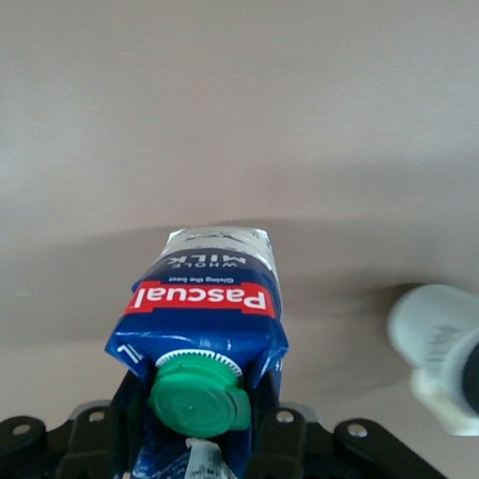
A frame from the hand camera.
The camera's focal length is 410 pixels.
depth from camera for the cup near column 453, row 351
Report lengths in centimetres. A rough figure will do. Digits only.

29

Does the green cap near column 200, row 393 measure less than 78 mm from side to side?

yes

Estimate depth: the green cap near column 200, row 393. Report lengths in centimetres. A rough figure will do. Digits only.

13

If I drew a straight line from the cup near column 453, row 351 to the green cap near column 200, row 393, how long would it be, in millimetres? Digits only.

233

